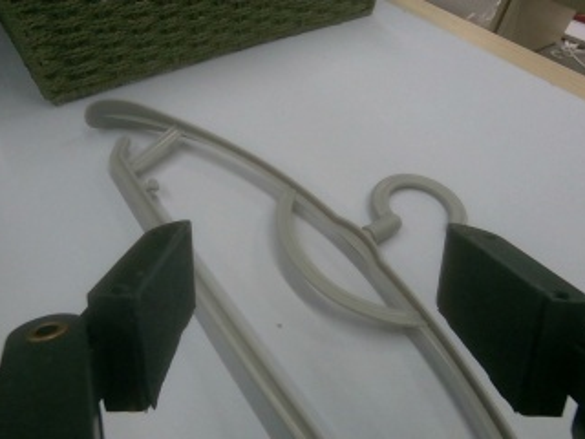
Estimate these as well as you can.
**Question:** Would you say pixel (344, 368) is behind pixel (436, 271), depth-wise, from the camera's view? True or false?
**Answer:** false

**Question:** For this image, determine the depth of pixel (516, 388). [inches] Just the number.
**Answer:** 3

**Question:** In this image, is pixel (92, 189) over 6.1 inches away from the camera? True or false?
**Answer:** true

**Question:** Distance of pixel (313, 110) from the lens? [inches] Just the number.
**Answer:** 14

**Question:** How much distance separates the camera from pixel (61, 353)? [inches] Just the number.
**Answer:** 2

